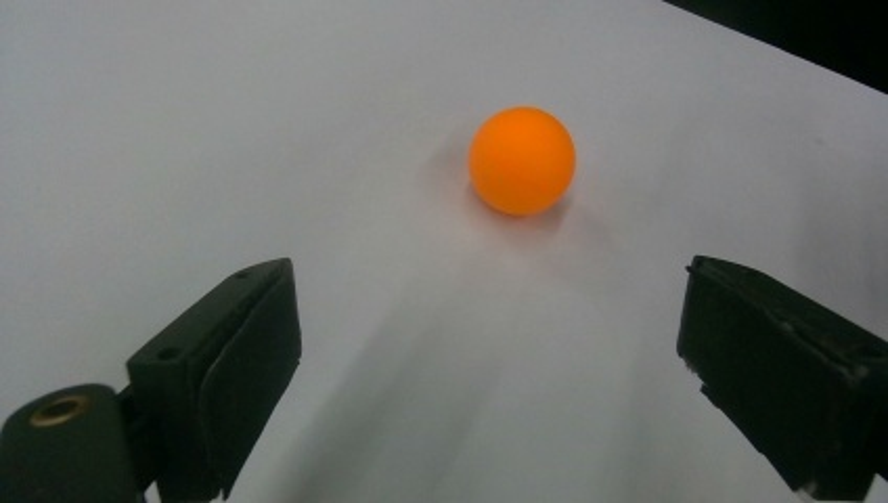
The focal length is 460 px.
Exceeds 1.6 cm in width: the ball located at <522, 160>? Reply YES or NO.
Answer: YES
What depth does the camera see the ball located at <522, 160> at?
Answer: approximately 15.5 cm
